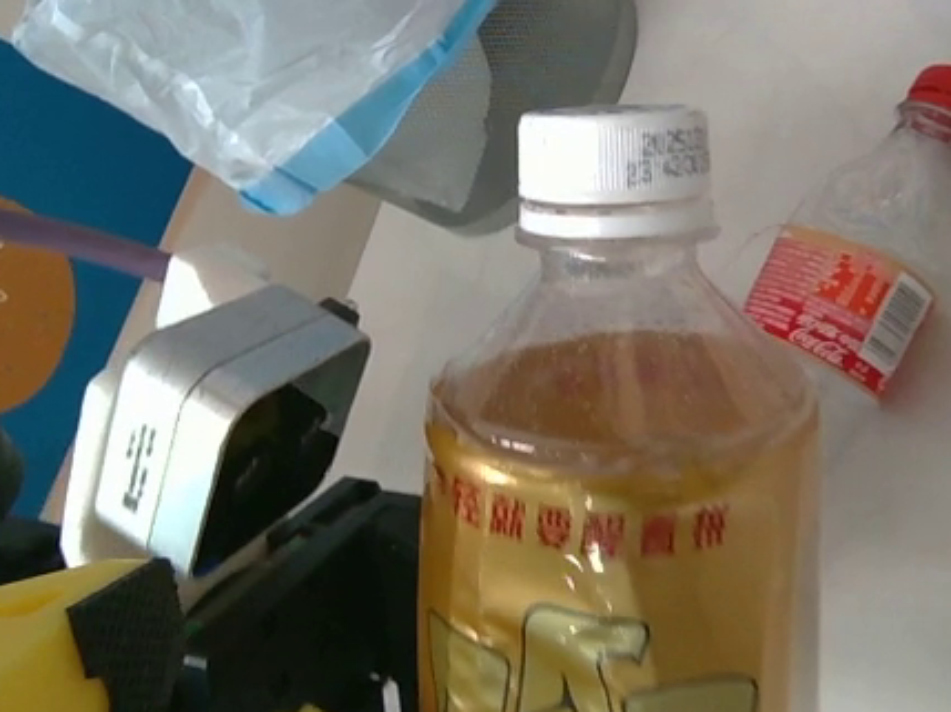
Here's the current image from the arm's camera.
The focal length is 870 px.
Rotate the picture 270 degrees clockwise. Does the small red-cap bottle located at (863,265) end up above or below the white cap located at (612,165)? -> Above.
If a spotlight crossed the photo starting at the left edge, would it light the small red-cap bottle located at (863,265) before or after lighting the centre? -> After.
Suppose the small red-cap bottle located at (863,265) and the white cap located at (612,165) were aligned directly in front of the lens, one behind the other. Which would be hidden, the white cap located at (612,165) or the small red-cap bottle located at (863,265)? -> The small red-cap bottle.
